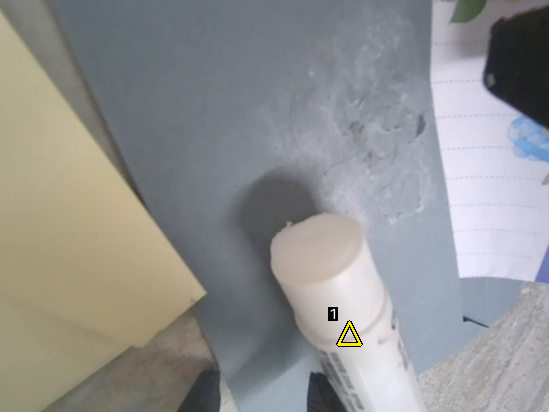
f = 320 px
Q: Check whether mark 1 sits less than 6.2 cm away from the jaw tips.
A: yes
